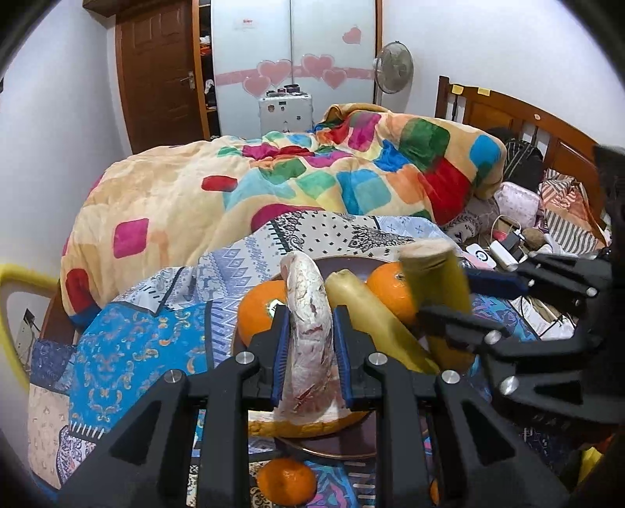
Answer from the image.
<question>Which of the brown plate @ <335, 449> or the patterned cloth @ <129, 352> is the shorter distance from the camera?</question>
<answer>brown plate</answer>
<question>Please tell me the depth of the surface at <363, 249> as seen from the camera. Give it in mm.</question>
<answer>328</answer>
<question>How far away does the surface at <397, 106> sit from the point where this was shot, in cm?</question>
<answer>163.5</answer>
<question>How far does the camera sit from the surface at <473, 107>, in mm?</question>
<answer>987</answer>
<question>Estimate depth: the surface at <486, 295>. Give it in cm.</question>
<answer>12.4</answer>
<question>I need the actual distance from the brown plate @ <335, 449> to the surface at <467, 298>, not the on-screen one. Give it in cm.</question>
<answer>12.4</answer>
